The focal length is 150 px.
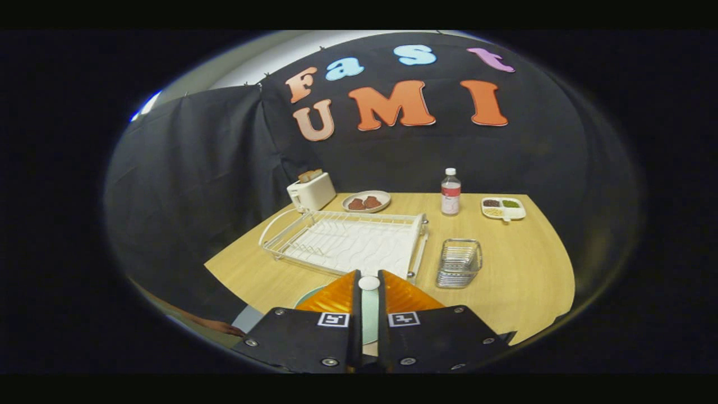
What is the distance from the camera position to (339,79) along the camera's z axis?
0.708 m

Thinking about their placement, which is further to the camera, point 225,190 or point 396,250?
point 225,190

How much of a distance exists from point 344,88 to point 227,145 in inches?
34.26

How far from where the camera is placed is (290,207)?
80.4 centimetres

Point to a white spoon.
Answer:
[368,283]

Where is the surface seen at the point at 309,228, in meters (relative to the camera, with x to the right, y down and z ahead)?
(-0.194, 0.132, 0.588)

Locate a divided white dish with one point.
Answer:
(503, 207)

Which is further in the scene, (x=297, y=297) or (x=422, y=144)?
(x=422, y=144)

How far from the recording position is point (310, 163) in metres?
1.067

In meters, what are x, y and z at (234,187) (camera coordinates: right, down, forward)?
(-0.853, -0.055, 0.826)

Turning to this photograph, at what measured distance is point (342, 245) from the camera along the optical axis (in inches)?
18.28

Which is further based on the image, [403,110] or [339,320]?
[403,110]

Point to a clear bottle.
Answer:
(451, 192)

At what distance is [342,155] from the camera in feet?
2.990

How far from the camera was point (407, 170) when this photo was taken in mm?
750

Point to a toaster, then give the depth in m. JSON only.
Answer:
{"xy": [311, 191], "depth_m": 0.683}

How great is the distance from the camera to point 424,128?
638 mm

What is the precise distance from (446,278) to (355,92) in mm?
891

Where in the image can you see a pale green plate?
(310, 295)

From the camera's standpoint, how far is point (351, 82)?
692 millimetres

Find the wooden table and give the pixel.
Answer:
[521, 275]

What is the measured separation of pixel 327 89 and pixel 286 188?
76.3cm

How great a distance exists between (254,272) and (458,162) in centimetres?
95.3
